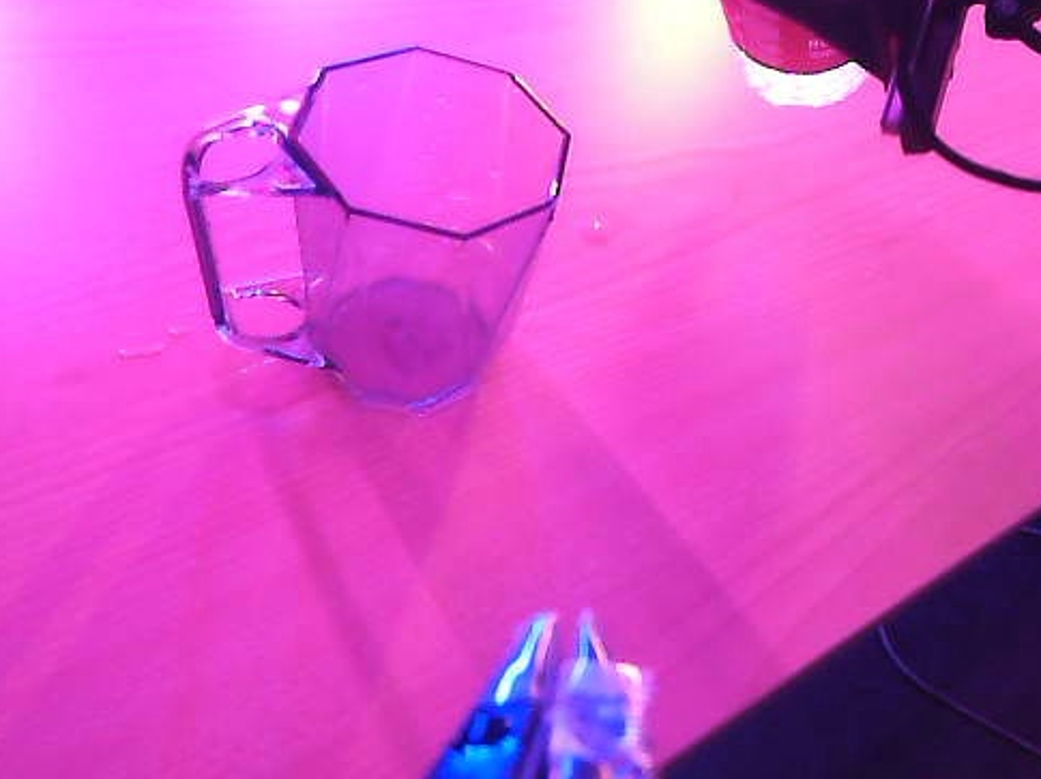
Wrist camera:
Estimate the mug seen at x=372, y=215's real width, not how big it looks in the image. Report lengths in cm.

10.0

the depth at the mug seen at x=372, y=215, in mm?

261

